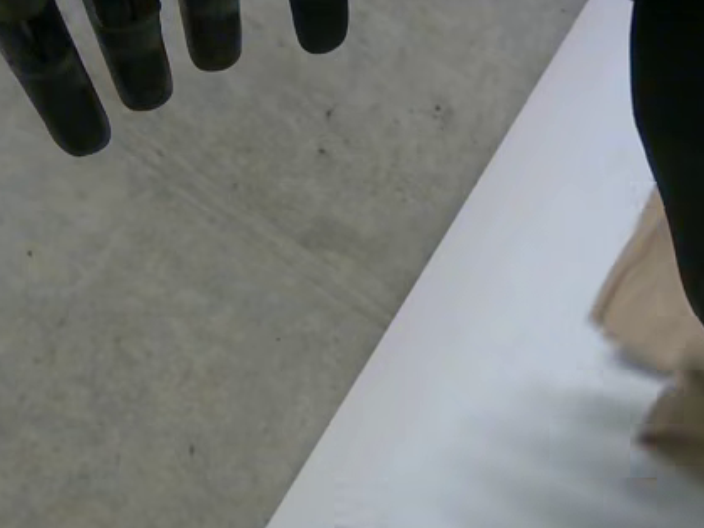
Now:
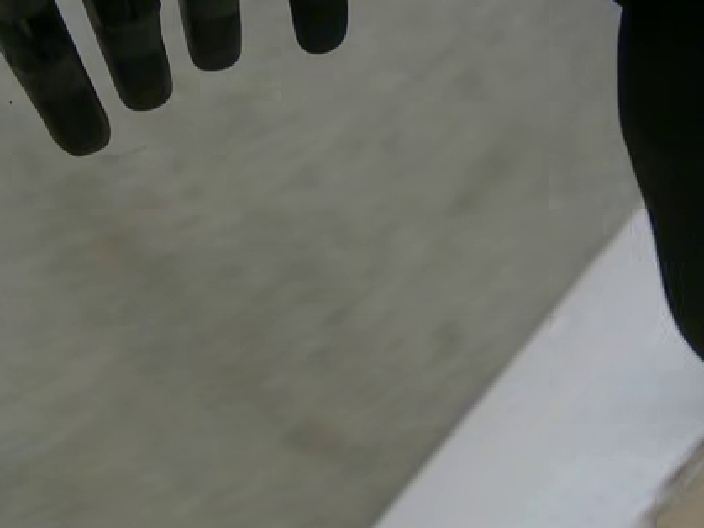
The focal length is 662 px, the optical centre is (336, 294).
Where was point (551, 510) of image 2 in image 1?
[556, 233]
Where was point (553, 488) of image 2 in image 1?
[556, 216]
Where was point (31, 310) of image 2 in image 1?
[29, 163]
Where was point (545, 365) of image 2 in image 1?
[540, 120]
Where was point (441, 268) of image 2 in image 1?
[422, 47]
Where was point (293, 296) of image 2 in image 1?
[279, 103]
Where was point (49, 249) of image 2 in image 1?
[29, 100]
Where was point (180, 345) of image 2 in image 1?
[180, 170]
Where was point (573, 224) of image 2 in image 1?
out of view
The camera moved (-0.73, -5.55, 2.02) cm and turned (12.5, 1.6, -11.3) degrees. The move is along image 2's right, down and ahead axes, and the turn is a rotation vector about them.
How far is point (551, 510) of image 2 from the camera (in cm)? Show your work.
Match in image 1: (556, 233)
Lens distortion: small
Corrected for the turn = (556, 233) rotated by (-12.5, -1.6, 11.3) degrees = (531, 420)
Parallax in y = 420 - 510 = -90 px
Pixels from centre = 420 - 294 = 126 px
Depth = (focal length · move down - pixels from centre · move ahead) / parallax = (662 · (-5.55) - 126 · 2.02) / (-90) = (-3674.1 - 254.52) / (-90) = -3928.62 / (-90) = 43.7 cm
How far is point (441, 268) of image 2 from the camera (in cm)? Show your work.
Match in image 1: (422, 47)
Lens distortion: small
Corrected for the turn = (422, 47) rotated by (-12.5, -1.6, 11.3) degrees = (430, 219)
Parallax in y = 219 - 268 = -49 px
Pixels from centre = 219 - 294 = -75 px
Depth = (focal length · move down - pixels from centre · move ahead) / parallax = (662 · (-5.55) - (-75) · 2.02) / (-49) = (-3674.1 - (-151.5)) / (-49) = -3522.6 / (-49) = 71.9 cm
